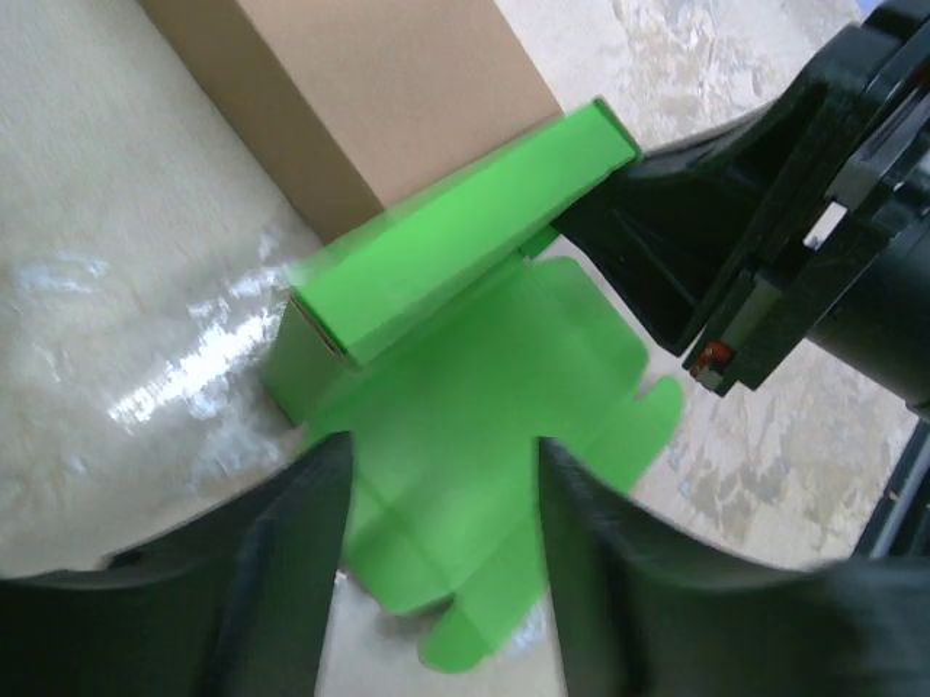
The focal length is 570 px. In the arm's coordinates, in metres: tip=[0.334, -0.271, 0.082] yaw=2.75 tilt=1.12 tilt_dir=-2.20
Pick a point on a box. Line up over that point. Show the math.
Box: at (359, 100)
Spot straight below the gripper: (370, 455)
Error right in the picture: about -0.024 m
Error up in the picture: about 0.105 m
Picture right, in the arm's axes = (cos(yaw), sin(yaw)) = (cos(2.75), sin(2.75)) = (-0.924, 0.382)
Picture up, in the arm's axes = (-sin(yaw), cos(yaw)) = (-0.382, -0.924)
Move = error right * picture right + error up * picture up = -0.024 * (-0.924, 0.382) + 0.105 * (-0.382, -0.924) = (-0.018, -0.106) m
Target = tip + move = (0.334, -0.271) + (-0.018, -0.106) = (0.316, -0.377) m
Length of the move = sqrt((-0.018)^2 + (-0.106)^2) = 0.108 m
Already lined up (within 0.02 m)? 0.108 >= 0.02, so no
